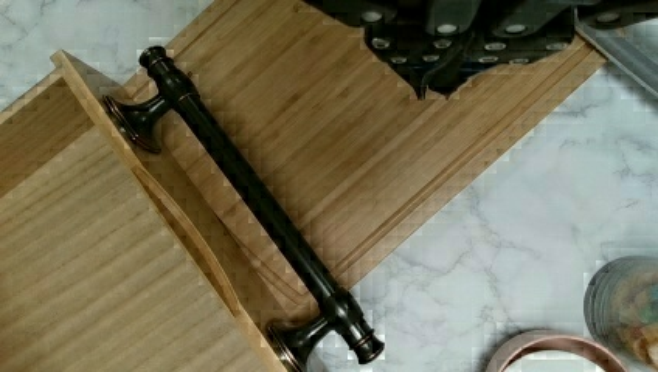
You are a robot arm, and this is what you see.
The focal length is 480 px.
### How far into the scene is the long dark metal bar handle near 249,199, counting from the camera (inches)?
About 15.4 inches.

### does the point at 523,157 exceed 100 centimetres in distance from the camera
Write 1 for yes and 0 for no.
0

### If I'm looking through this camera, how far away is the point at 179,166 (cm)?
About 45.8 centimetres.

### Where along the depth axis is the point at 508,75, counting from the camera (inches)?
About 17.7 inches.

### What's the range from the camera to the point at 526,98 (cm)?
About 44.7 centimetres.

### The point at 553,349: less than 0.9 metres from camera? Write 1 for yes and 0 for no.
1

